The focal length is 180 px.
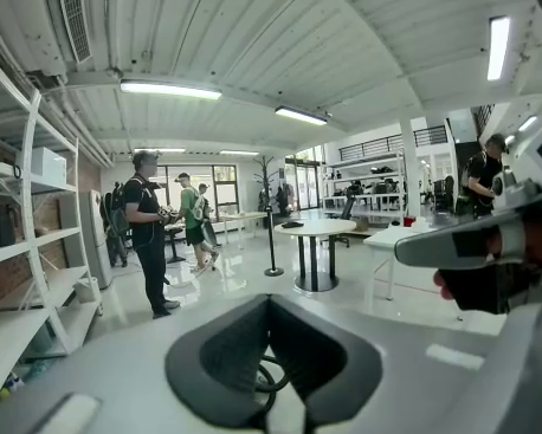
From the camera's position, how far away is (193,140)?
11.969 feet

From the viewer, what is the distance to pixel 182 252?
3.88m

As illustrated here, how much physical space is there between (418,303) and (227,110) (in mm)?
3866

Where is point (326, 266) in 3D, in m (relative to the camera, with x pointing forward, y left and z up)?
(2.504, -0.800, -0.726)

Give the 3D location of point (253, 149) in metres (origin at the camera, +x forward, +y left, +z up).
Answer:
(4.822, 0.481, 1.894)

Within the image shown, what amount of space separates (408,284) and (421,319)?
2.065 feet

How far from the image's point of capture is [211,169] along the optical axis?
5229 mm

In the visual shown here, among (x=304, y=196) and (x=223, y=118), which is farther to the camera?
(x=304, y=196)

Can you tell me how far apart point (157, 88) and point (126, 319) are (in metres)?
2.42

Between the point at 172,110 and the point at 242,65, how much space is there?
1.55 meters

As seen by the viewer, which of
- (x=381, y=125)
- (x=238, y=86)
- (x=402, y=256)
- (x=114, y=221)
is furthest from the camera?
(x=381, y=125)

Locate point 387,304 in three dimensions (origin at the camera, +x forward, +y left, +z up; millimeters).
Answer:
(1394, -1072, -811)

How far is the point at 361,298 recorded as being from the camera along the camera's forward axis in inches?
62.23

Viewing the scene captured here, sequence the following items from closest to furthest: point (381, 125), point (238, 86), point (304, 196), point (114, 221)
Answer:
1. point (114, 221)
2. point (238, 86)
3. point (381, 125)
4. point (304, 196)

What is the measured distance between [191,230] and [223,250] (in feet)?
4.77

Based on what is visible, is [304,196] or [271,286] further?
[304,196]

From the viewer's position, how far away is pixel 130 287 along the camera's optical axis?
2.09 meters

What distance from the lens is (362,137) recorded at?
578.3cm

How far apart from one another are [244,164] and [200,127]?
216.8 centimetres

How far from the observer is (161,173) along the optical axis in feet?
15.34

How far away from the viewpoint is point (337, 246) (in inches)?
132.22

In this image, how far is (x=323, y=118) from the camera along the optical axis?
9.776ft

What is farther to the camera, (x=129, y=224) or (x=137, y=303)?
(x=137, y=303)
